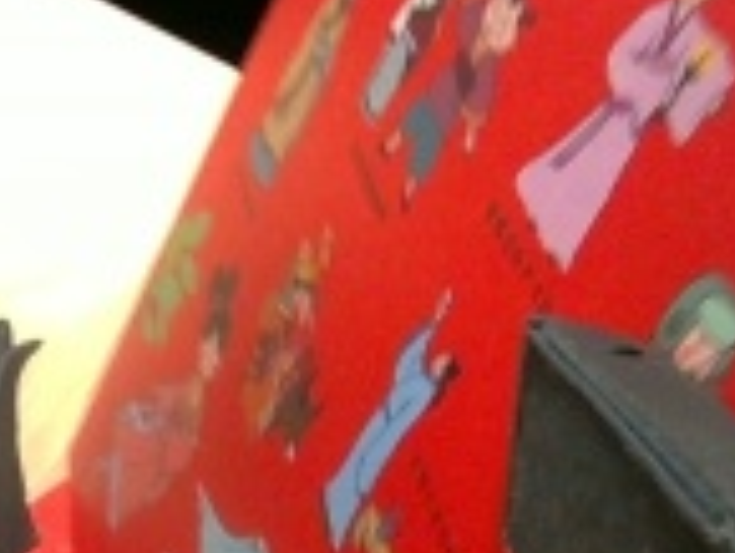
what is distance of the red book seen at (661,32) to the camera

12.9 centimeters

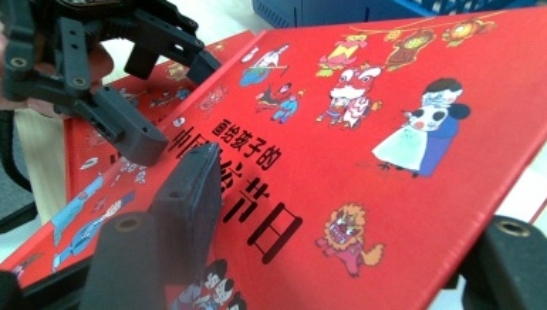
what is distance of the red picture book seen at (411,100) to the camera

8.9 centimeters

